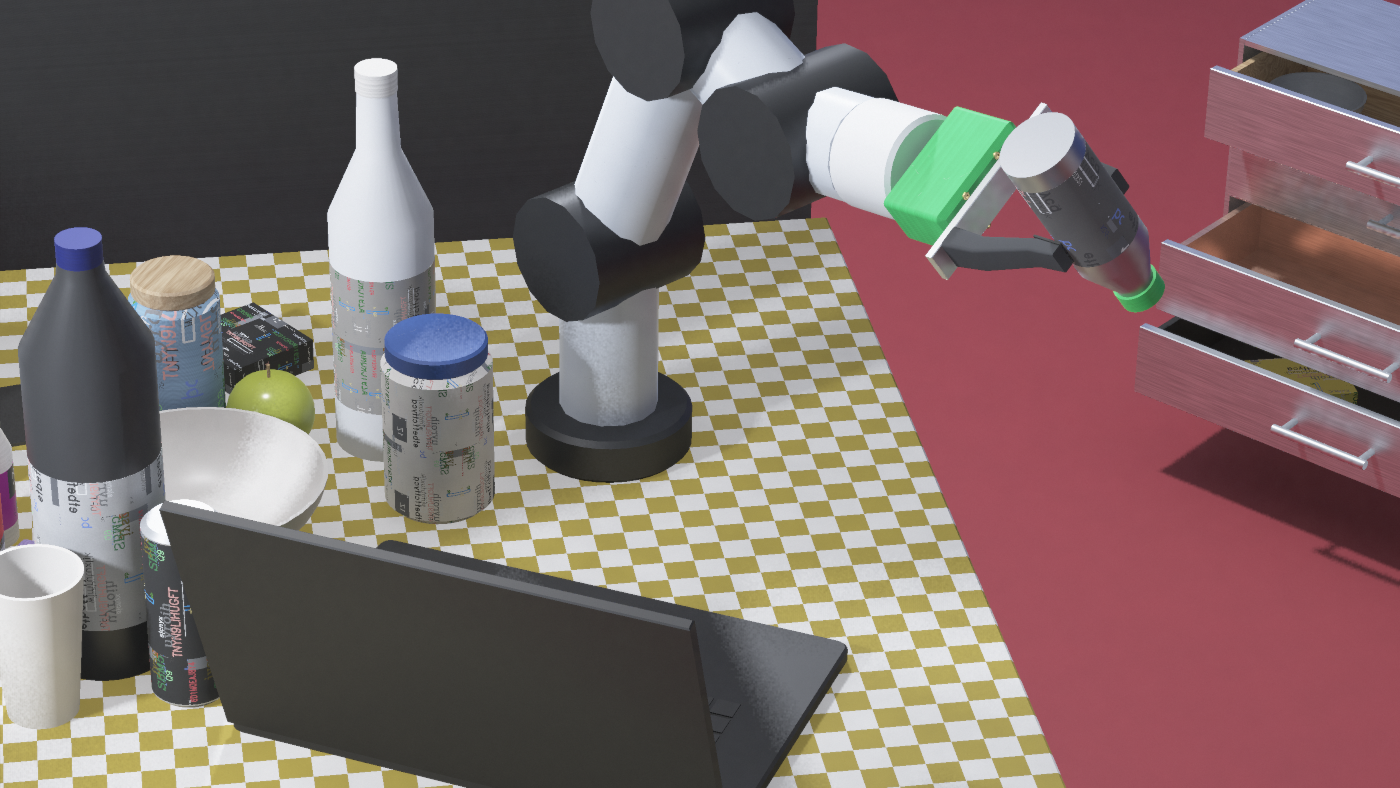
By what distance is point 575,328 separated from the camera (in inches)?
106.69

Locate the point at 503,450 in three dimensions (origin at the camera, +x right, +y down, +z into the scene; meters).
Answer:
(-0.145, 0.042, 2.777)

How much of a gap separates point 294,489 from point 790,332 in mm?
454

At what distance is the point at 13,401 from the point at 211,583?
0.54 m

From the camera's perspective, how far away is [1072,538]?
4322 mm

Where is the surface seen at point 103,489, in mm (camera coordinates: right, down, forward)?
(-387, 62, 2438)

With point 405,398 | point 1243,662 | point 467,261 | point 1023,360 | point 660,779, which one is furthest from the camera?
point 1023,360

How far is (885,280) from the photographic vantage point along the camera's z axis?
4.86 metres

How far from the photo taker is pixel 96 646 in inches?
98.35

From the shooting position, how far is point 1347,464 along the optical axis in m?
4.24

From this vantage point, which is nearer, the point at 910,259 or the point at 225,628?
the point at 225,628

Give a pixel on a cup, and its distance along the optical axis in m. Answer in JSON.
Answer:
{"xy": [41, 634], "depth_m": 2.418}

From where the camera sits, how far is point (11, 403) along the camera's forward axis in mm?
2820

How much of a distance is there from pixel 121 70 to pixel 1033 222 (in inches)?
84.39

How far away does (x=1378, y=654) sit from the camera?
13.534ft

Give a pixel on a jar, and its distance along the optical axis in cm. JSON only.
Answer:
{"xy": [438, 418], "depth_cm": 263.6}

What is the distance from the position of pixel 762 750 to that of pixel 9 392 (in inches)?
28.65

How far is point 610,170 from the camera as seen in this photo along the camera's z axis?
2.62 metres

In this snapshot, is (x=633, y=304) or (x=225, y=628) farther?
(x=633, y=304)
